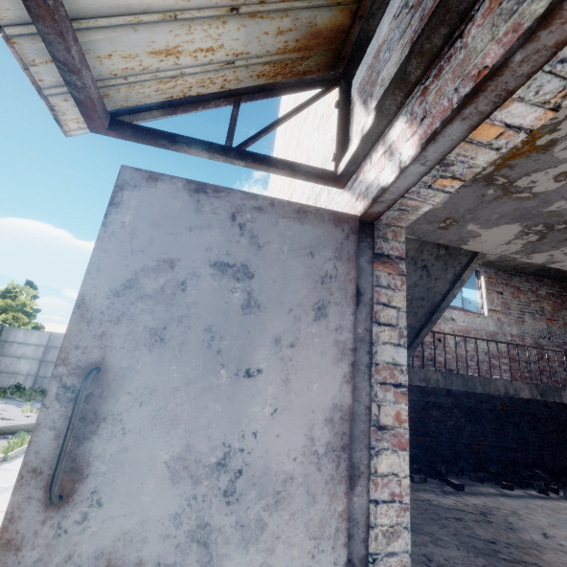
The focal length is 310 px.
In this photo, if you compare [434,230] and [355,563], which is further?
[434,230]

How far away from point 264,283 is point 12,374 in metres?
25.5

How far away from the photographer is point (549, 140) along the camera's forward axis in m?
2.24

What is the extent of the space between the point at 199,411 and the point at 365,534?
82 cm

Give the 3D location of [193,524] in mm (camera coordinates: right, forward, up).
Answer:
(-314, 1099, -843)

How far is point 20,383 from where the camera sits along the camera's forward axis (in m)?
19.5

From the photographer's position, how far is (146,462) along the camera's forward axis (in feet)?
3.66

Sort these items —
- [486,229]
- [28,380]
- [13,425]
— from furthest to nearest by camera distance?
[28,380] → [13,425] → [486,229]

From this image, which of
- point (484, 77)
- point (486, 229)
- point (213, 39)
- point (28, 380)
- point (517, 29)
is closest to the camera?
point (517, 29)

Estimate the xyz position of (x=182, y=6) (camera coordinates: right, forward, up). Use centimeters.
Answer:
(-46, 136, 126)

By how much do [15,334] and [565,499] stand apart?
26.6m

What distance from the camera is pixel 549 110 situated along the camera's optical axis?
0.94 metres

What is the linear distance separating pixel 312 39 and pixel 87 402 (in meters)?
2.21

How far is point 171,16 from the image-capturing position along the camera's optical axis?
1380 mm

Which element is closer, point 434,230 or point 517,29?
point 517,29

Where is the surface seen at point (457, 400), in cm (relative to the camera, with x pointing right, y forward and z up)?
(437, 778, -294)

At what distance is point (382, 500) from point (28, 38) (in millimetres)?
2420

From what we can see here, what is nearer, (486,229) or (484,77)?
(484,77)

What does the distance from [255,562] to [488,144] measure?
1.70 metres

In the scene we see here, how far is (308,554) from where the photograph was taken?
3.77ft

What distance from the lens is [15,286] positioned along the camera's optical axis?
2176cm

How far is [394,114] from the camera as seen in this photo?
1.36 metres

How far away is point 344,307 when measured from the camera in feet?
4.71
